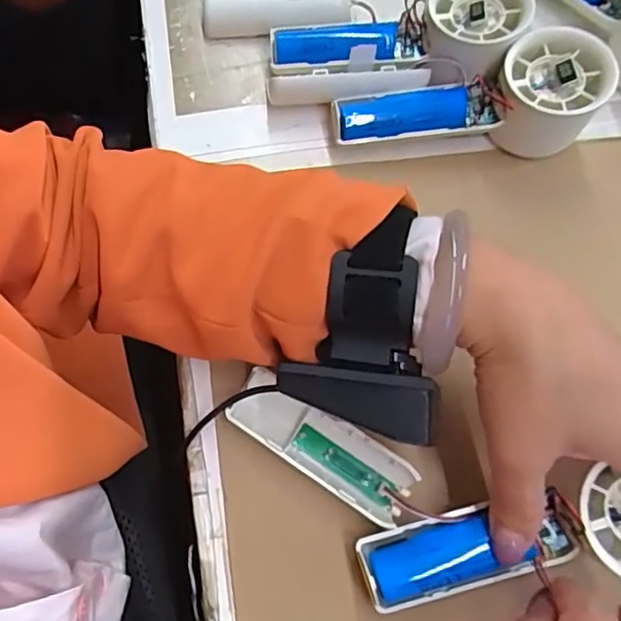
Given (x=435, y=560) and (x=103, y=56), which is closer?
(x=435, y=560)

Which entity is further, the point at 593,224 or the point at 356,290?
the point at 593,224

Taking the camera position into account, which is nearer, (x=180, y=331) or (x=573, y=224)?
(x=180, y=331)

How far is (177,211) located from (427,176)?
7.04 inches

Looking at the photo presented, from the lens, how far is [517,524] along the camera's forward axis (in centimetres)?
27.7

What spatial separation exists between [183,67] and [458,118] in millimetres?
177

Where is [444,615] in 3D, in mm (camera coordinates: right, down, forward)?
(59, 143, 308)

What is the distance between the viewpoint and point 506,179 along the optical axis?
38.3 centimetres

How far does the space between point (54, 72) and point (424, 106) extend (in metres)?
0.387

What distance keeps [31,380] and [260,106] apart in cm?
22.8

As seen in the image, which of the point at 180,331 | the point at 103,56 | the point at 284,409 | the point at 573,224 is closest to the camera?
the point at 180,331

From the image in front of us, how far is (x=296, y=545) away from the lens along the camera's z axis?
0.308 m

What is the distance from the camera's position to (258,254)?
10.03 inches

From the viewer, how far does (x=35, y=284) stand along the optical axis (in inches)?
10.34

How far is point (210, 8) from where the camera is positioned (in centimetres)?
37.5

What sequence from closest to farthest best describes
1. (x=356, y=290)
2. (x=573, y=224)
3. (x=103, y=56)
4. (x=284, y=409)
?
(x=356, y=290)
(x=284, y=409)
(x=573, y=224)
(x=103, y=56)

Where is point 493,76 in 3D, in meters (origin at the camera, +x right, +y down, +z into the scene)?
(0.102, -0.138, 0.354)

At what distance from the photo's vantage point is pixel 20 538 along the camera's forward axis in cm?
21.5

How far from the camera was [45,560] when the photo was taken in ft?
0.752

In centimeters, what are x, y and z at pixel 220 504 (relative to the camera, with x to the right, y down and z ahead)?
(-5.0, 9.8, 30.8)

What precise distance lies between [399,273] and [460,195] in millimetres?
158

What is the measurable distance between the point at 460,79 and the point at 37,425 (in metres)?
0.301

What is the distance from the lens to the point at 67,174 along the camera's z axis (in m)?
0.263
